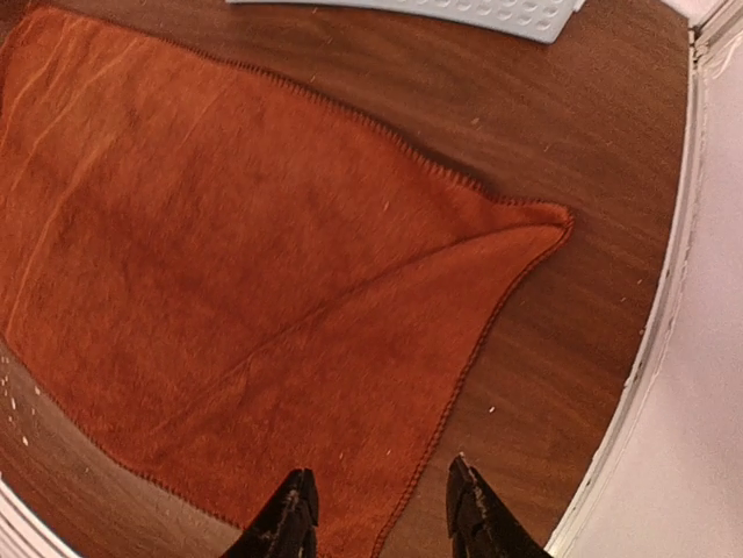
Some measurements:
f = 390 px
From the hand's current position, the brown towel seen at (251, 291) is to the left.
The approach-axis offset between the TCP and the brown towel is 14.4 centimeters.
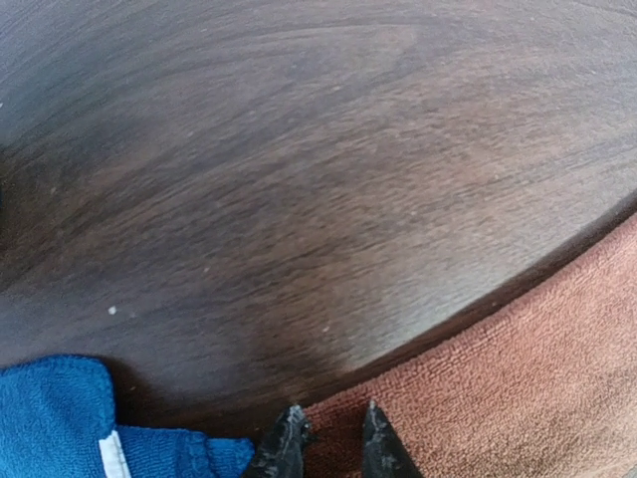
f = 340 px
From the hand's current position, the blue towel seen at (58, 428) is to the left.
